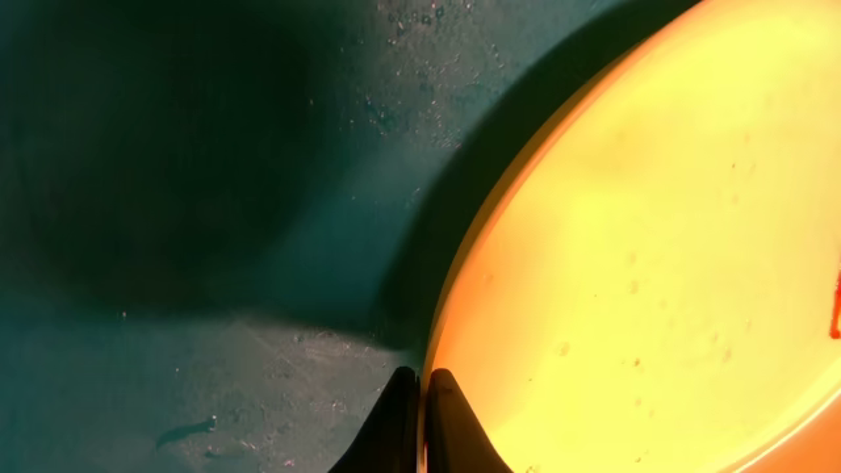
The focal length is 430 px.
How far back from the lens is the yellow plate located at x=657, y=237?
10.8 cm, roughly.
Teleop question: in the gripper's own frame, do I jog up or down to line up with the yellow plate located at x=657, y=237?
Go up.
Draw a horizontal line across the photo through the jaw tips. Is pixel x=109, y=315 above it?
Yes.
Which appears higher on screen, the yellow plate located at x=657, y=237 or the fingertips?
In the 2D image, the yellow plate located at x=657, y=237 appears higher than the fingertips.
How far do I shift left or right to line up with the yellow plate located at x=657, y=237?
Roughly 6.1 cm right.
